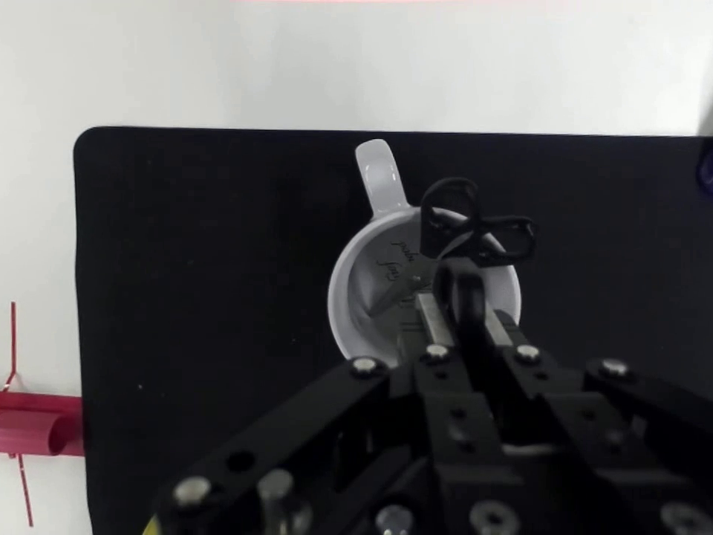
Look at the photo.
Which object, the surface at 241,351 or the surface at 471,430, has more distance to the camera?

The surface at 241,351

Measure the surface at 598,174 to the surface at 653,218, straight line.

0.045 meters

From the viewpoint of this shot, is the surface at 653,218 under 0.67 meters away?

Yes

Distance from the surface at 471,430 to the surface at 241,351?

0.271 meters

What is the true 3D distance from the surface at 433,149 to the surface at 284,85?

0.102 meters

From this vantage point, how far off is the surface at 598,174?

0.319 meters

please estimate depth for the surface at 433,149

0.321 meters

